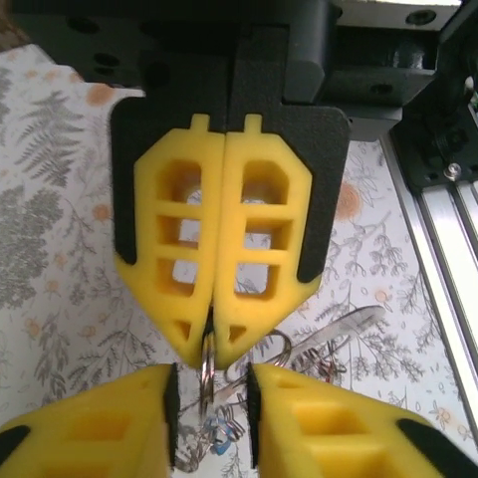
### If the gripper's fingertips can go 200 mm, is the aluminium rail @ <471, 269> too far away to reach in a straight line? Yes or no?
yes

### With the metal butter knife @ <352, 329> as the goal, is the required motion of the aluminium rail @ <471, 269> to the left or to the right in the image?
left

